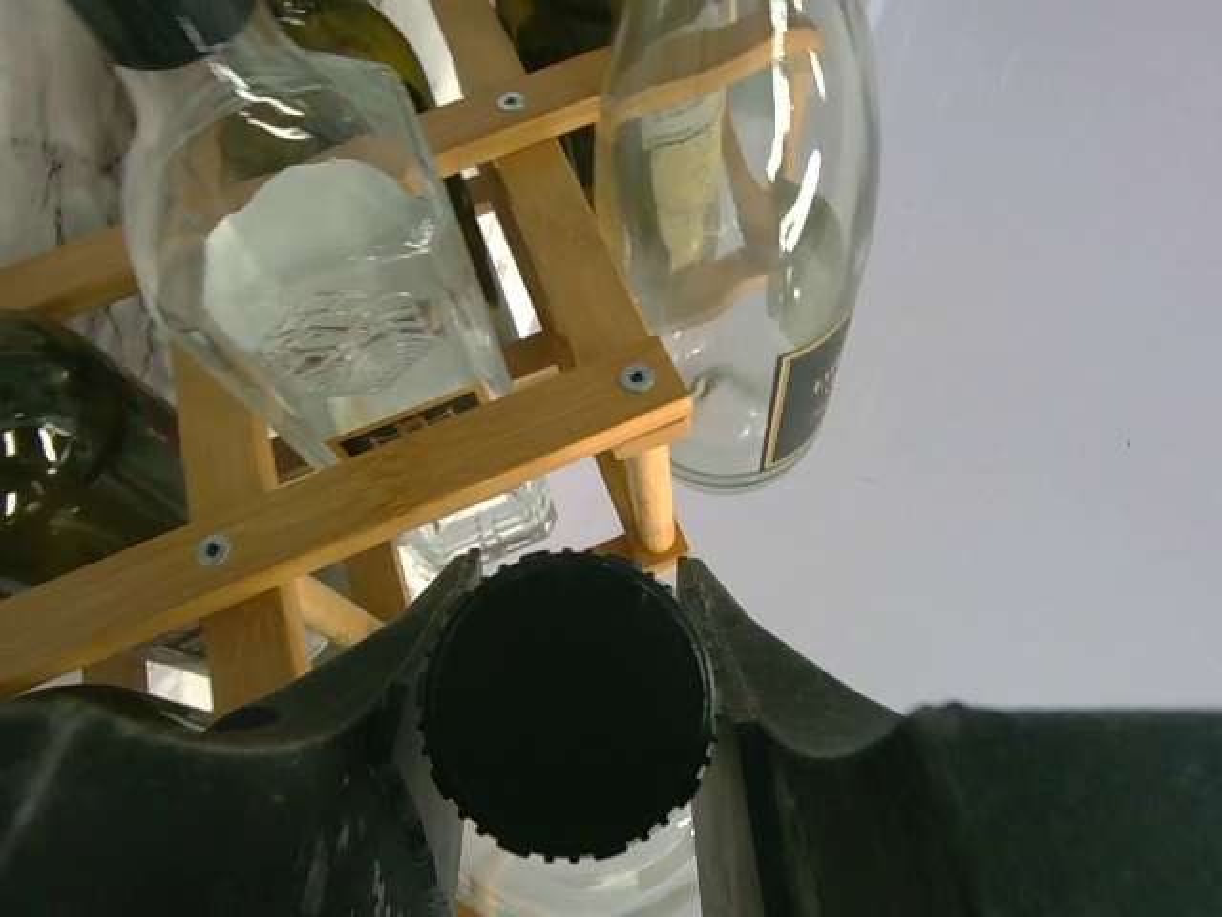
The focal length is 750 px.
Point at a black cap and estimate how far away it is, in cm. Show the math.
Position in the image: (566, 688)
Edge pixels: (567, 553), (567, 856)
Apparent size = 856 − 553 = 303 px
Actual size ≈ 3.4 cm
Distance = focal length × actual size ÷ apparent size = 750 × 3.4 ÷ 303 = 8.4 cm
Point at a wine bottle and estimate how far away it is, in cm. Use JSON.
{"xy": [350, 29], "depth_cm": 23.3}
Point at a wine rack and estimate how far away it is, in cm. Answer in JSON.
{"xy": [600, 392], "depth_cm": 17.5}
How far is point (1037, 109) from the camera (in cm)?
55.2
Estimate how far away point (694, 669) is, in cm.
8.7
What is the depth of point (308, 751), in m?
0.08
